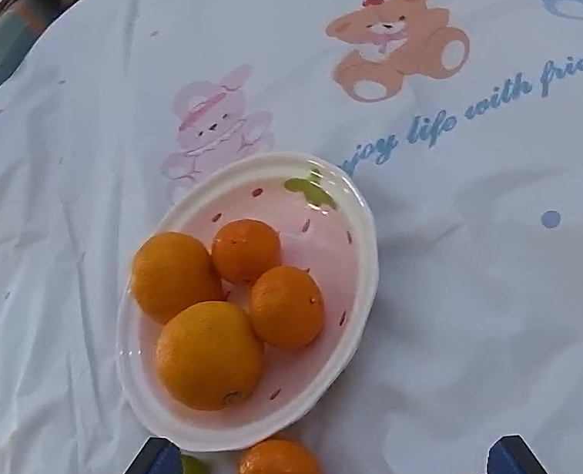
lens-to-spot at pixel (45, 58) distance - 0.655 metres
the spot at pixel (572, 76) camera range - 0.247 metres
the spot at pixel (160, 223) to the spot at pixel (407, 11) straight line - 0.259 metres
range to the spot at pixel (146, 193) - 0.409 metres
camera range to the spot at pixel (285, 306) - 0.245 metres
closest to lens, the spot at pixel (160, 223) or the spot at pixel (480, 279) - The spot at pixel (480, 279)
